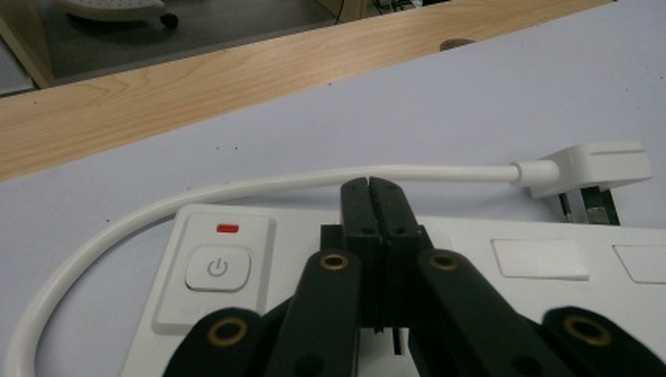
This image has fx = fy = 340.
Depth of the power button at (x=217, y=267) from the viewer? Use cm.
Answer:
I'd estimate 9.9 cm.
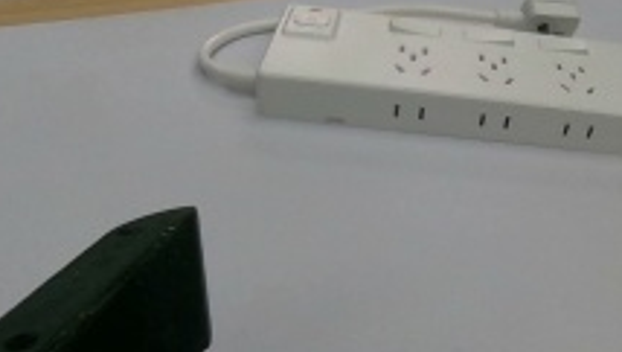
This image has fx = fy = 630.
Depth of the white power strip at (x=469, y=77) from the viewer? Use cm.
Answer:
I'd estimate 32.2 cm.
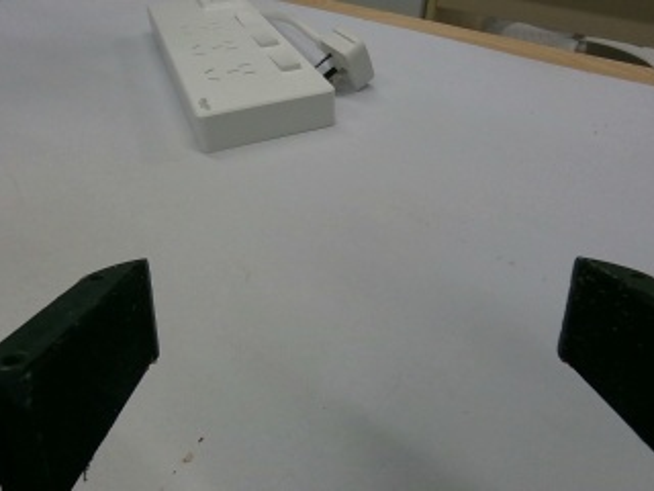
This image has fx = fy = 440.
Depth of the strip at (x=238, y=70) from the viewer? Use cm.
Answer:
I'd estimate 28.6 cm.
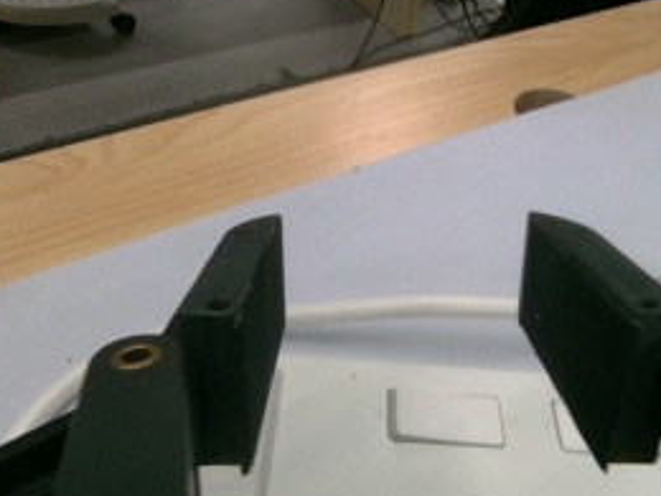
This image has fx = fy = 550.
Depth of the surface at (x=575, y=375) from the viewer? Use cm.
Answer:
I'd estimate 8.8 cm.
